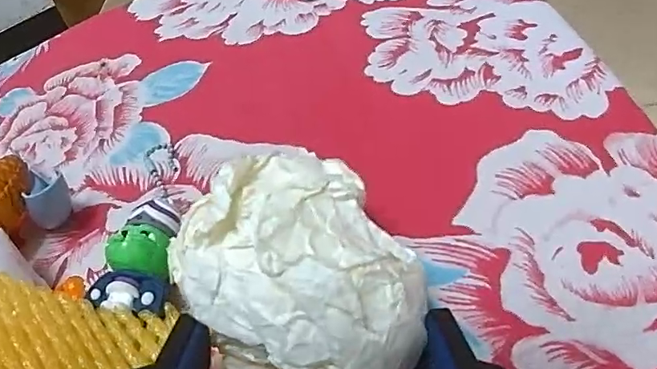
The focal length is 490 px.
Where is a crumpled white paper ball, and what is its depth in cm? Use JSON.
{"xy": [302, 284], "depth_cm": 9.7}
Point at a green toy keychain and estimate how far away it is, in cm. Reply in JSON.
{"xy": [141, 252], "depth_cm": 14.5}
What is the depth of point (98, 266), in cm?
17.0
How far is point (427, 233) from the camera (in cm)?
14.7
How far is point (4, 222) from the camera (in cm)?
16.4
